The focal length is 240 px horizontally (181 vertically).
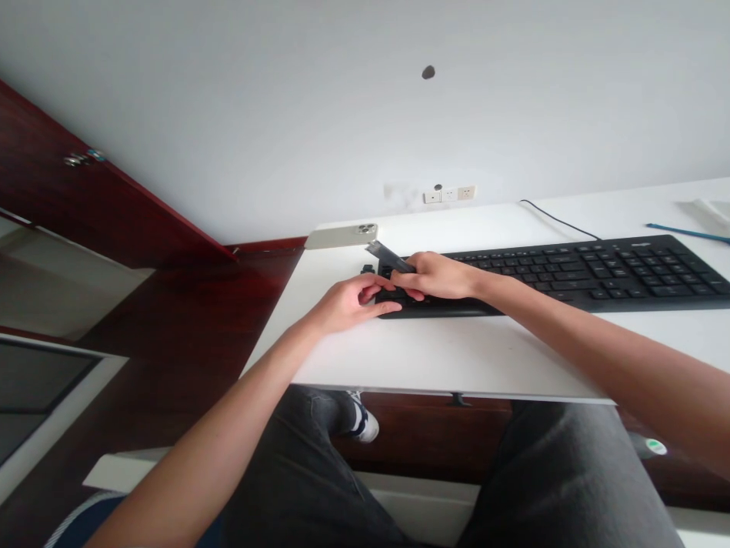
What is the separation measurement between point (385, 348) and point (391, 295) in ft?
0.327

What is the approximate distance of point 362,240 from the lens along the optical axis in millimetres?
506

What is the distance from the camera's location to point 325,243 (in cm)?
52.7

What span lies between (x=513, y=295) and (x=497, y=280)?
0.087 ft

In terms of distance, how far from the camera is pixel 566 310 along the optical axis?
22.0cm

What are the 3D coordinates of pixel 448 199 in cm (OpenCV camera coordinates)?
(45.4, -53.3, 125.1)

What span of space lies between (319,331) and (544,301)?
26.2 centimetres

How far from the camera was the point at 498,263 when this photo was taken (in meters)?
0.345

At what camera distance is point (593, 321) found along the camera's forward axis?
0.207m

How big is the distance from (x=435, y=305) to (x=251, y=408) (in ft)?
0.894

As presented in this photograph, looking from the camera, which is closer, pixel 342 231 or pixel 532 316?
pixel 532 316

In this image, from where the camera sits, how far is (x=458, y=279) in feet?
0.864

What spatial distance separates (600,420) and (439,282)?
0.376 metres

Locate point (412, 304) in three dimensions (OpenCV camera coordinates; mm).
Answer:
(69, 57, 338)

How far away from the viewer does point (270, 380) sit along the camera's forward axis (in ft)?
0.959

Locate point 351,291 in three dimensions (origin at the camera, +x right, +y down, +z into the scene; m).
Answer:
(-0.018, 0.031, 0.328)

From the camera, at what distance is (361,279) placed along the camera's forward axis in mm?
342

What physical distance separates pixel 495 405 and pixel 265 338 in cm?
84.7

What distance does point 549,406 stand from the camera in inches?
13.90
